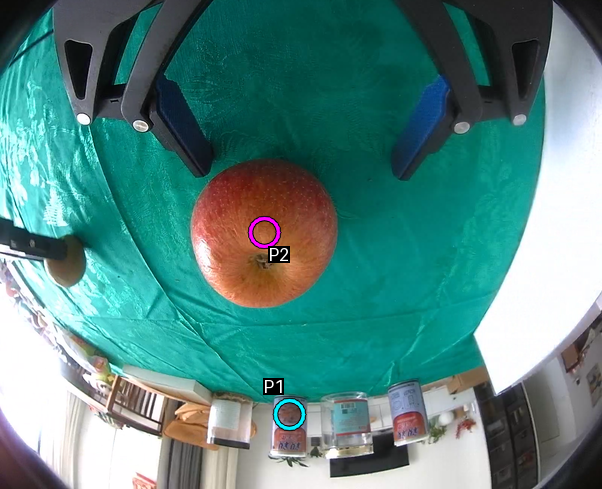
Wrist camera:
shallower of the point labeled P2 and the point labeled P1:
point labeled P2
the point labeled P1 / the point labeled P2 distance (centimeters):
39.1
